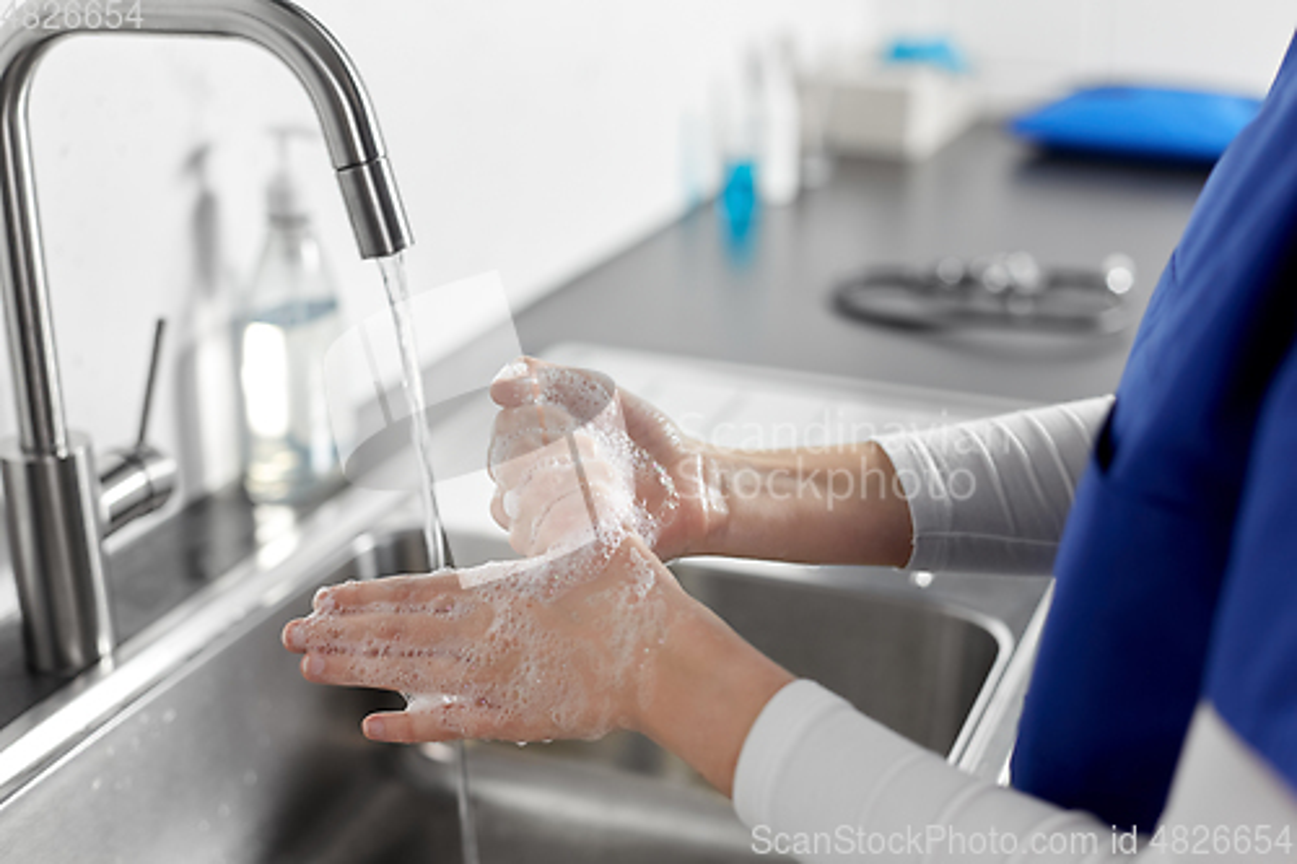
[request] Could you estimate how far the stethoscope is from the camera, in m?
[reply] about 1.46 meters
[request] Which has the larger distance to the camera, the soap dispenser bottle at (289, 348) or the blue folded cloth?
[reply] the blue folded cloth
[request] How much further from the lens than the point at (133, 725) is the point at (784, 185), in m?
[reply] about 0.70 meters
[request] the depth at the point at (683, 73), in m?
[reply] about 1.65 meters
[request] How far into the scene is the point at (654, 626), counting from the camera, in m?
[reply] about 0.90 meters
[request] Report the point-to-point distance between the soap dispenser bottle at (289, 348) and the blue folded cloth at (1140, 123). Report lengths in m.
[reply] about 0.91 meters
